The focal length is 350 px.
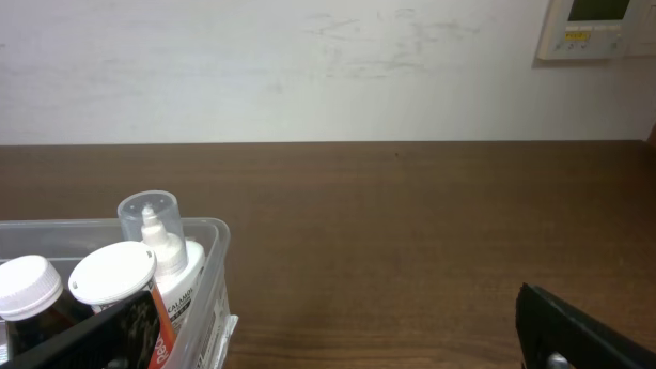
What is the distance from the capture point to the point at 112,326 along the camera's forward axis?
2.82 inches

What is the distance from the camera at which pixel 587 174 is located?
0.52 meters

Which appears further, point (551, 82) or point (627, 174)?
point (551, 82)

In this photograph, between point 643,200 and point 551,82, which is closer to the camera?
point 643,200

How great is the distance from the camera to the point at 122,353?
73 millimetres

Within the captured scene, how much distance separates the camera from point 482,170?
1.736 feet

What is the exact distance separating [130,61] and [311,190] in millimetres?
375

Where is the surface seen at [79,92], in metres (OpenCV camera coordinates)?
(-0.428, -0.158, 0.584)

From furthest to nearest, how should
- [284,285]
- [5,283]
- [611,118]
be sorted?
[611,118], [284,285], [5,283]

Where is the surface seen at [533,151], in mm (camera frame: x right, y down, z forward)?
(349, -56, 590)

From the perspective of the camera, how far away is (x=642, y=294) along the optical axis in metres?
0.32

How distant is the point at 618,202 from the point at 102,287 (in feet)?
1.84

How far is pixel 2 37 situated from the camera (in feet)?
1.77

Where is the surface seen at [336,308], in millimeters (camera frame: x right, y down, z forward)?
(7, 109, 306)

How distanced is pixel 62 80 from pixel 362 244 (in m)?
0.58

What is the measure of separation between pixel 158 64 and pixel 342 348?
0.52 meters

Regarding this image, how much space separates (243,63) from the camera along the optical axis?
562 millimetres

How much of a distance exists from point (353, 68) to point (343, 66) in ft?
0.05

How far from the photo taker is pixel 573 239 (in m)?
0.39

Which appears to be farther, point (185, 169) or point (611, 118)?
point (611, 118)

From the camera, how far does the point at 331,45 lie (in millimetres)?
549

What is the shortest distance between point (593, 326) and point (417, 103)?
0.56 metres

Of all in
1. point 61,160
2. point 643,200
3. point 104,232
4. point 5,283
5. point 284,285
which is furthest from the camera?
point 61,160
